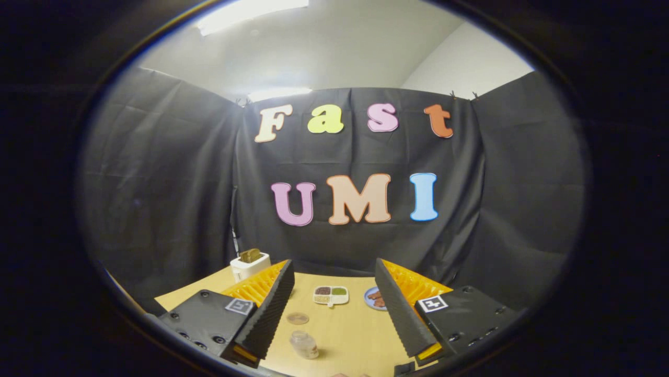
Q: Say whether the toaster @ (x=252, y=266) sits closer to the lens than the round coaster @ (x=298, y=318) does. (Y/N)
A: N
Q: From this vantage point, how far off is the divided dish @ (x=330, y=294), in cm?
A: Approximately 66.5 centimetres
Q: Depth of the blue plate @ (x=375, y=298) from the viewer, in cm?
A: Approximately 61.2 centimetres
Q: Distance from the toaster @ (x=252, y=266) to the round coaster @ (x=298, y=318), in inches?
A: Approximately 13.5 inches
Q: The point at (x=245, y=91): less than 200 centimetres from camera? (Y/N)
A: Y
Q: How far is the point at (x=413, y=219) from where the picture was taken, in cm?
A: Approximately 89.2 centimetres
